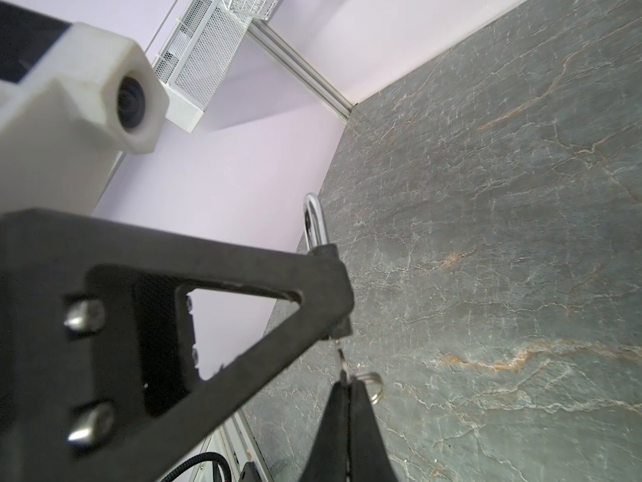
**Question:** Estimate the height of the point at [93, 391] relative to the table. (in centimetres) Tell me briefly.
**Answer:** Measured up from the table, the point at [93, 391] is at 25.9 cm.

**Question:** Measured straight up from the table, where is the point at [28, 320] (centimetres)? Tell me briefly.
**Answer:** Relative to the table, the height of the point at [28, 320] is 27.5 cm.

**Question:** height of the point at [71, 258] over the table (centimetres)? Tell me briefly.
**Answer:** Measured up from the table, the point at [71, 258] is at 27.4 cm.

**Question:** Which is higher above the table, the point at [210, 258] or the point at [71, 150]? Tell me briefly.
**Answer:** Of the point at [210, 258] and the point at [71, 150], the point at [71, 150] is higher.

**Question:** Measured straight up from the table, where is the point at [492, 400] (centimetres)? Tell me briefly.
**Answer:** The point at [492, 400] is 0.0 cm above the table.

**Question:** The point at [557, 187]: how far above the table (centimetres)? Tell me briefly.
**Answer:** Relative to the table, the height of the point at [557, 187] is 0.0 cm.

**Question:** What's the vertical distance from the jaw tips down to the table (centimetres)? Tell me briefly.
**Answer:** The fingertips are 19.3 cm off the table.

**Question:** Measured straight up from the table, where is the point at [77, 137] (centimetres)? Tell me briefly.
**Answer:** The point at [77, 137] is 29.5 cm above the table.

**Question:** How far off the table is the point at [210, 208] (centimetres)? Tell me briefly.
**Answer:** Measured up from the table, the point at [210, 208] is at 19.3 cm.

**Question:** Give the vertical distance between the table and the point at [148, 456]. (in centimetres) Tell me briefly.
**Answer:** The point at [148, 456] is 24.5 cm above the table.

